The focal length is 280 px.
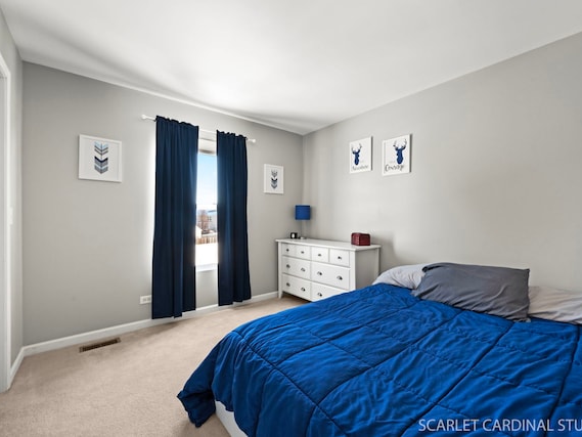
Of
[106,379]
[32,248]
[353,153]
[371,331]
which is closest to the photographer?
[371,331]

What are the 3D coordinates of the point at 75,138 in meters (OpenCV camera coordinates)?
(-2.03, -0.75, 2.72)

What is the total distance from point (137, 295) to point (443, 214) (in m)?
3.32

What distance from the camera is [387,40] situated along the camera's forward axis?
2131 millimetres

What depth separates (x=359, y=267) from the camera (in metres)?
3.08

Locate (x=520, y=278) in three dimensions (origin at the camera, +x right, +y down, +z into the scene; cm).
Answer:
(165, 43, 194)

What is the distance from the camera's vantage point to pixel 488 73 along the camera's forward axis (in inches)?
96.0

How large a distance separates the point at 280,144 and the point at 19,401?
3.65 metres

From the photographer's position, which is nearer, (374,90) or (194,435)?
(194,435)

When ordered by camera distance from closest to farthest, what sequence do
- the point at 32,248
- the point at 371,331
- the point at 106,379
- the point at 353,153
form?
the point at 371,331 < the point at 106,379 < the point at 32,248 < the point at 353,153

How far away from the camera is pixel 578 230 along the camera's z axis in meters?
1.99

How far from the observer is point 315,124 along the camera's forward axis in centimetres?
401

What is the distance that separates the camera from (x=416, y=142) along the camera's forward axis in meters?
2.99

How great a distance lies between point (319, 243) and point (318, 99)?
1.76 m

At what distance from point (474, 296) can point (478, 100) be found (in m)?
1.79

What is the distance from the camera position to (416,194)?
9.79ft

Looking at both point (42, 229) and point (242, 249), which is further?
point (242, 249)

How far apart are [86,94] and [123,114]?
323 mm

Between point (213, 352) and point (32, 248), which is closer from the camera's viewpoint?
point (213, 352)

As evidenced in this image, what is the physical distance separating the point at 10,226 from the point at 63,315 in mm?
1046

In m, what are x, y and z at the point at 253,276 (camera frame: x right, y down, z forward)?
(-0.53, 0.82, 3.96)

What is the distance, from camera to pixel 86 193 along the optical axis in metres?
2.78

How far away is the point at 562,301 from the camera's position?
1.83 m
